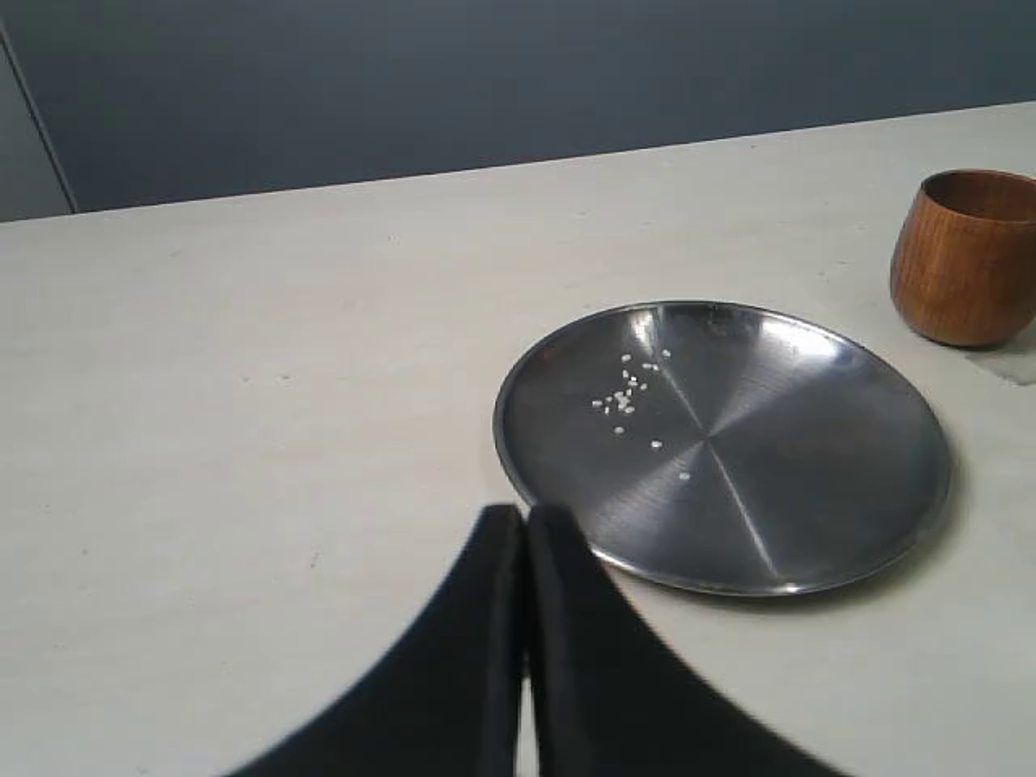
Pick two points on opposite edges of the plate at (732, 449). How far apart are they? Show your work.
Real size ≈ 19.9 cm
Edge pixels: (497, 400), (946, 496)
Apparent size = √((946 − 497)² + (496 − 400)²) = 459 px
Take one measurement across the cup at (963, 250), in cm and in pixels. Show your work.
Real size ≈ 9.5 cm
Edge pixels: (963, 170), (963, 345)
Apparent size = 345 − 170 = 175 px
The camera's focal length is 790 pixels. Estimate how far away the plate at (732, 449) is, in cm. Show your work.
Depth = focal length × real size ÷ apparent size = 790 × 19.9 ÷ 459 = 34.3 cm
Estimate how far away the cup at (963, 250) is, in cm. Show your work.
Depth = focal length × real size ÷ apparent size = 790 × 9.5 ÷ 175 = 42.9 cm
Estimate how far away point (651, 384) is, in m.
0.41
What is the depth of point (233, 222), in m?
0.60
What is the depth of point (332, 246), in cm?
56.4
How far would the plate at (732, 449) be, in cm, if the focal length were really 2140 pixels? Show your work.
Depth = focal length × real size ÷ apparent size = 2140 × 19.9 ÷ 459 = 92.8 cm
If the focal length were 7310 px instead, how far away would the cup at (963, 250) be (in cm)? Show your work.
Depth = focal length × real size ÷ apparent size = 7310 × 9.5 ÷ 175 = 396.8 cm
